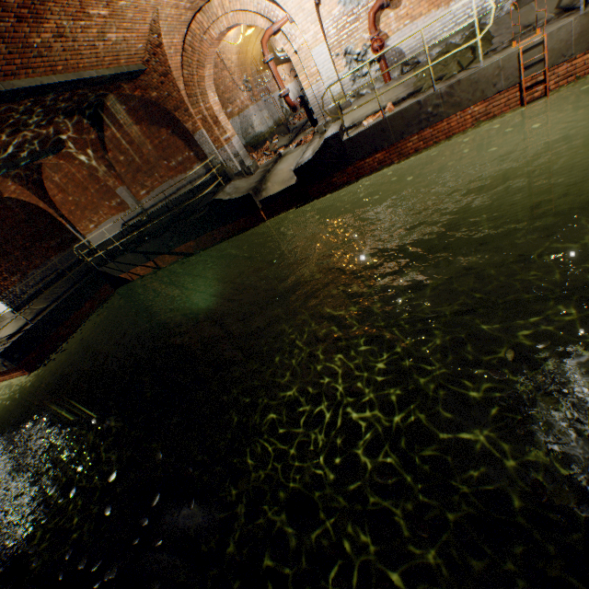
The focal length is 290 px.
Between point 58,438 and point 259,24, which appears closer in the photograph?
point 259,24

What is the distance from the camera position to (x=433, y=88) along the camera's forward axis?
7.48 metres

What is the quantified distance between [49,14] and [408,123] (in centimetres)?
772

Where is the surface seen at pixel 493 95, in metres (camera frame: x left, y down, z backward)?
(-4.70, -4.70, -6.95)

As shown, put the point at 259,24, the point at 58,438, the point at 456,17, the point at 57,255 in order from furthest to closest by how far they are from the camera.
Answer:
1. the point at 57,255
2. the point at 58,438
3. the point at 259,24
4. the point at 456,17

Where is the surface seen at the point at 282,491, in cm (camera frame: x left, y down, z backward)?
(30, 478, -714)

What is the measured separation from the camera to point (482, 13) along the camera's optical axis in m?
7.70

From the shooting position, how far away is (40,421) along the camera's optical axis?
14.5 metres

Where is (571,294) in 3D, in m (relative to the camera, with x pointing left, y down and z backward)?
(-6.78, 0.01, -7.20)

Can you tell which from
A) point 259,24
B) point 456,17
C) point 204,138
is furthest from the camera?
point 204,138

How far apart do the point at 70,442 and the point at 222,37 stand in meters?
16.9

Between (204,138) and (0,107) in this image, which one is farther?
(204,138)

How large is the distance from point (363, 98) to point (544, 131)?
16.1 feet

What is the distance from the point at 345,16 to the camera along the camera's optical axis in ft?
27.1

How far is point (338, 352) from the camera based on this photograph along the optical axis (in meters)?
9.70

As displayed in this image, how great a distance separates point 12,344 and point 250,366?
8486 mm

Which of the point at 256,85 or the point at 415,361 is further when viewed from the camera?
the point at 256,85

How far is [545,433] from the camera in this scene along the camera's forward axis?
18.5 ft

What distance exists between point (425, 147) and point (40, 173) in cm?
1635

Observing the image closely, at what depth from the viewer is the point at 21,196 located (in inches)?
537

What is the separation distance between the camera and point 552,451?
5.40m

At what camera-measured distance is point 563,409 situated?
5.77 meters

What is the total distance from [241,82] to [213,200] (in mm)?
8221
